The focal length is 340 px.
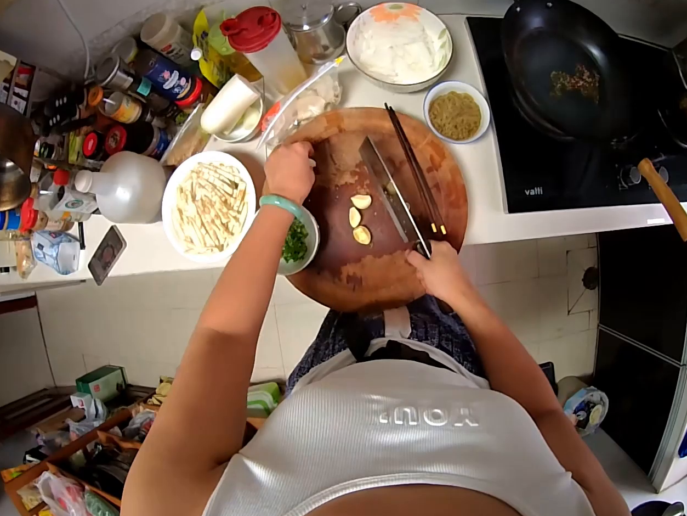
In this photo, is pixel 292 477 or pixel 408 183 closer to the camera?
pixel 292 477

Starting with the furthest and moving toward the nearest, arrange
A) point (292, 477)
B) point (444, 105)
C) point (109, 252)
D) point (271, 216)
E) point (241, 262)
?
point (109, 252)
point (444, 105)
point (271, 216)
point (241, 262)
point (292, 477)

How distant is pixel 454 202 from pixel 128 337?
6.484ft

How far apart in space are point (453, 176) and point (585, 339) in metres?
1.411

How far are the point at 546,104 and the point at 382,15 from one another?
1.210 feet

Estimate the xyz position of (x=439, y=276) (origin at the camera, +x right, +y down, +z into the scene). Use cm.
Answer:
(13.5, 2.7, 46.1)

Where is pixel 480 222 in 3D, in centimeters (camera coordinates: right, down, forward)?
(27.3, -7.0, 63.0)

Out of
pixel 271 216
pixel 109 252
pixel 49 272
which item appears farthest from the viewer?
pixel 49 272

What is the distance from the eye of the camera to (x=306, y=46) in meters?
0.577

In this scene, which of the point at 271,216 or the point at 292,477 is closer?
the point at 292,477

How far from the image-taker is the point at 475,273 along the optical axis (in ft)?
4.704

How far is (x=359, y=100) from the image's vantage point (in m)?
0.640

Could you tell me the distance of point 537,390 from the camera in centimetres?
35.1

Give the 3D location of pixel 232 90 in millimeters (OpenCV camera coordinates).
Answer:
(-210, -315, 557)

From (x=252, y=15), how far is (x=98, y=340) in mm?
2163

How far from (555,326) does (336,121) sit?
145.2cm

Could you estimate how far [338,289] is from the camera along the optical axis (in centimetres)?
60.0

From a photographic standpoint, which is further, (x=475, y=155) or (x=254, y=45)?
(x=475, y=155)

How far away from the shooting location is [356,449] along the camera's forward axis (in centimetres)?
21.8

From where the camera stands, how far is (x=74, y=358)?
177.6 cm

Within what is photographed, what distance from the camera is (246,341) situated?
0.380 m

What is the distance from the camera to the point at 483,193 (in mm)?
622

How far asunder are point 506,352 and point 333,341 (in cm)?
25.0
